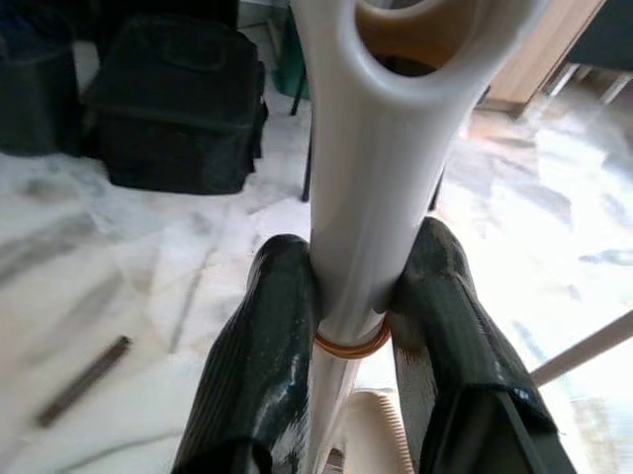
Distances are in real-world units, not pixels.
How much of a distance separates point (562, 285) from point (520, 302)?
183 millimetres

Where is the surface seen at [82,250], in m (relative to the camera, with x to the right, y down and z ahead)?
(-0.500, 0.030, 0.832)

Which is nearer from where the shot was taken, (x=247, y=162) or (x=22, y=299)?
(x=22, y=299)

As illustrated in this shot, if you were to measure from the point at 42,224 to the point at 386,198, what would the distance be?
38.77 inches

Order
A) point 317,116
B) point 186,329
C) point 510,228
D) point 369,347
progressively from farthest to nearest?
point 510,228 → point 186,329 → point 369,347 → point 317,116

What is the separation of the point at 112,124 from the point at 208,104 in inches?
7.92

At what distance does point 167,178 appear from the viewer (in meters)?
0.929

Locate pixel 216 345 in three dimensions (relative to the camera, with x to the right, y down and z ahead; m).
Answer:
(-0.018, 0.019, 0.068)

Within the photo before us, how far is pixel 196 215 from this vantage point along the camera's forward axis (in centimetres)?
94.6

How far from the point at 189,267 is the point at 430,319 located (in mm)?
855

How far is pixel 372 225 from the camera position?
0.069m

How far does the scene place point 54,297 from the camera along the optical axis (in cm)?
77.9

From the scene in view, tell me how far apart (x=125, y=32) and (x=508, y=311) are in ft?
3.889

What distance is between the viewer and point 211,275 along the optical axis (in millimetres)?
866

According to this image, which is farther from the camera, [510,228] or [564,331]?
[510,228]

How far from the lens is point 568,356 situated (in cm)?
35.3

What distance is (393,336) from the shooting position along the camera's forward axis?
0.090 metres

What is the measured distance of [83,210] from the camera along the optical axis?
0.880 metres

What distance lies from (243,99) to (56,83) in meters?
0.401

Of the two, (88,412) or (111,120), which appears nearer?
(88,412)

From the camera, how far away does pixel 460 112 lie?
2.28 inches

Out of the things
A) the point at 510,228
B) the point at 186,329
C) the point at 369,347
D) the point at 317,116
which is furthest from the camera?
the point at 510,228

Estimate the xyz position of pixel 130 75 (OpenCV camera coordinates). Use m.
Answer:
(-0.416, -0.353, 0.866)
